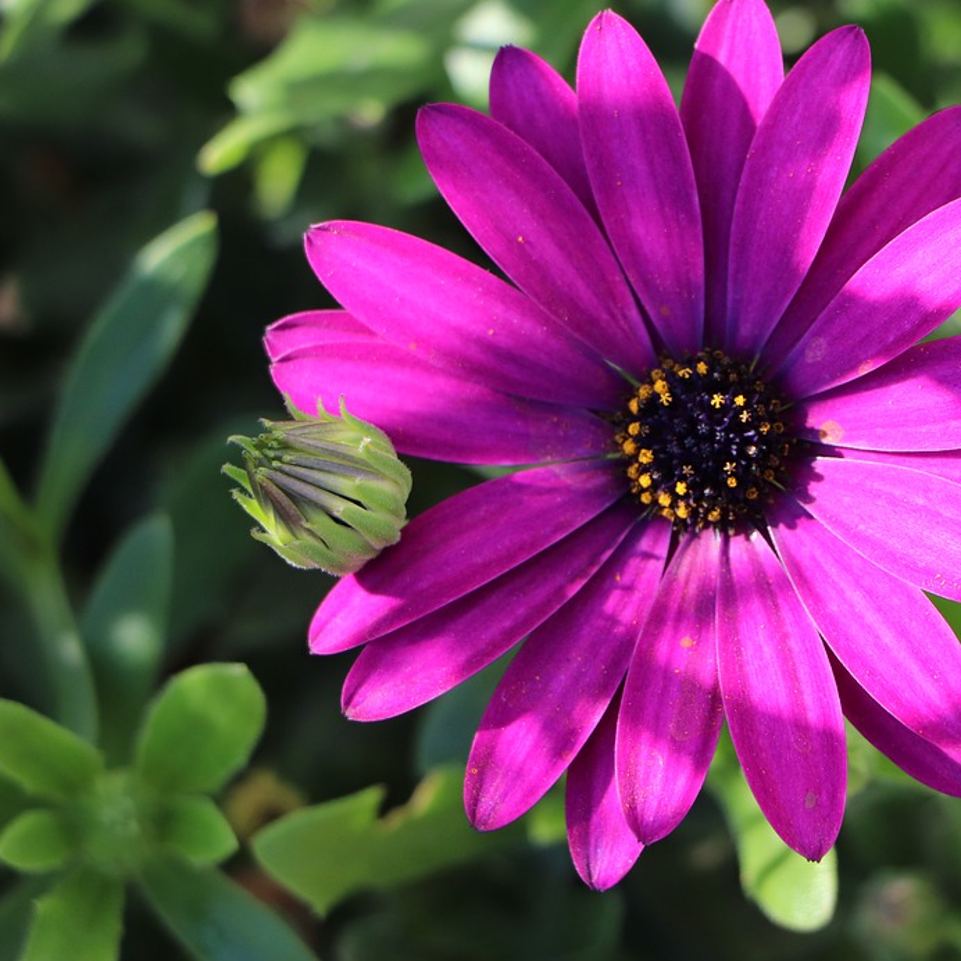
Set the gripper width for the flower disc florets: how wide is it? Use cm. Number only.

1.3

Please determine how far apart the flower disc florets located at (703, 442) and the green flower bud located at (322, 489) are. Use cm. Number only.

3.7

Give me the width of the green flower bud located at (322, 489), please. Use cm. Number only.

1.1

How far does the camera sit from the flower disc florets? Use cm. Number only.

19.0

